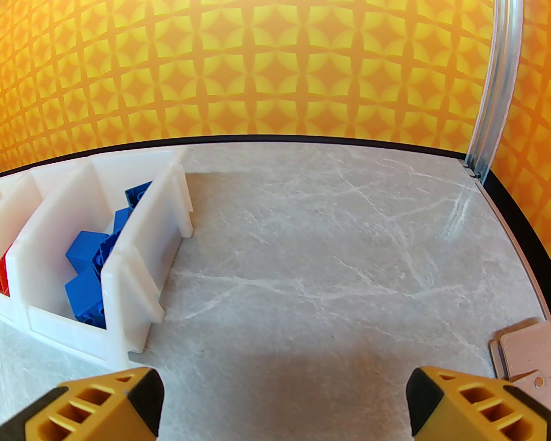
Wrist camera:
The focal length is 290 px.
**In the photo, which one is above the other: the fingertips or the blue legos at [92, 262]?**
the blue legos at [92, 262]

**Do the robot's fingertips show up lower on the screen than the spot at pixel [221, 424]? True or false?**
false

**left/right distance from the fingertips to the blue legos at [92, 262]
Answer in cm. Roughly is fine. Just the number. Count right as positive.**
-15

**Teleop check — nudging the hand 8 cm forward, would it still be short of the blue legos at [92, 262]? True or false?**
true

